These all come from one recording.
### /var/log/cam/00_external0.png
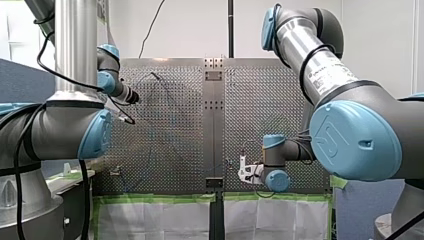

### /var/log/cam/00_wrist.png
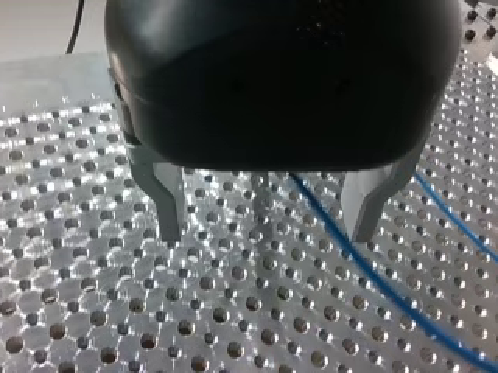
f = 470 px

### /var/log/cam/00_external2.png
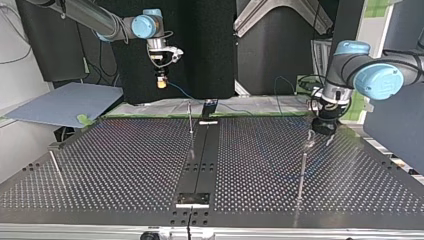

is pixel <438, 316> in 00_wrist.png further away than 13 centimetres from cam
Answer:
yes
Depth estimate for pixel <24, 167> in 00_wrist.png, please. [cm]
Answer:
28.8
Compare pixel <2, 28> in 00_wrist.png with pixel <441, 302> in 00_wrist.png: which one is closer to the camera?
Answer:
pixel <441, 302> in 00_wrist.png
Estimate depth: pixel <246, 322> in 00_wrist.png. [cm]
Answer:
25.5
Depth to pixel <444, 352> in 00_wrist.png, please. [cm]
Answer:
26.7
